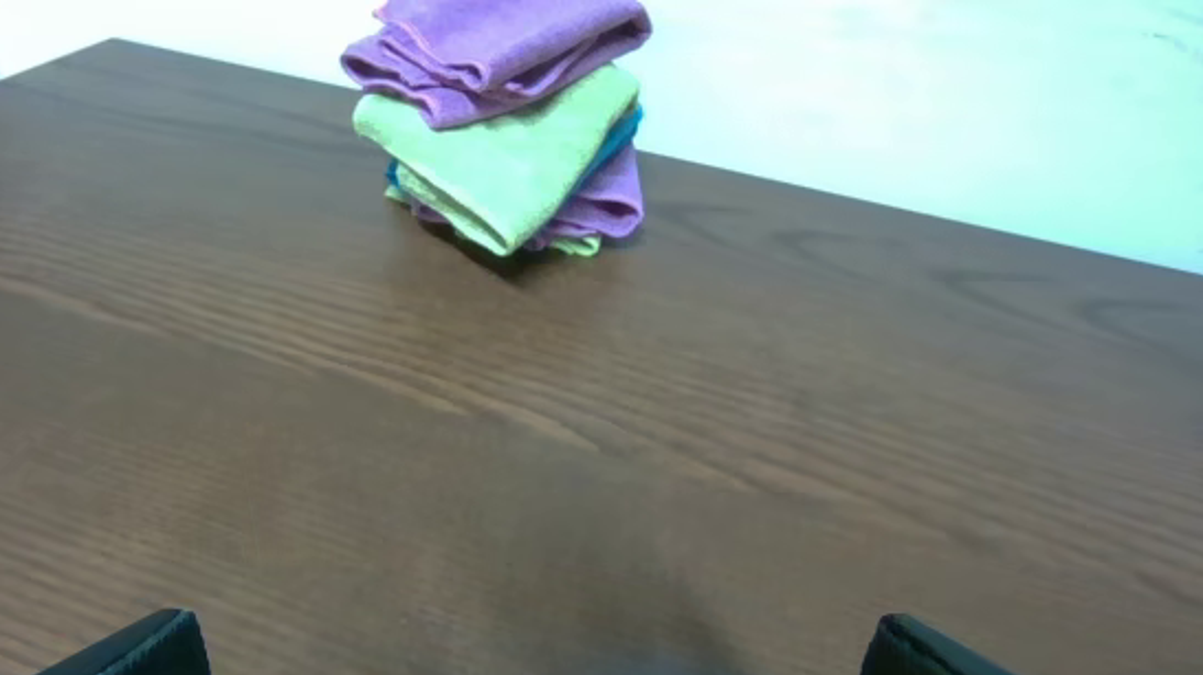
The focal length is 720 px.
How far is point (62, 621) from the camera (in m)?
0.240
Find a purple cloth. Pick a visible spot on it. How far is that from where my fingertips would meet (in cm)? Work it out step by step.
Where the fingertips would meet: pixel (521, 649), depth ≈ 9.5 cm
Purple cloth: pixel (471, 58), depth ≈ 36.1 cm
Forward = object depth - fingertip depth = 36.1 - 9.5 = 26.6 cm
Right of the fingertips ≈ -2.8 cm
Down from the fingertips ≈ -20.5 cm
Distance = √(forward² + right² + down²) = √(26.6² + (-2.8)² + (-20.5)²) = 33.7 cm
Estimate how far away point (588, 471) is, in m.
0.319
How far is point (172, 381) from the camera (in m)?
0.329
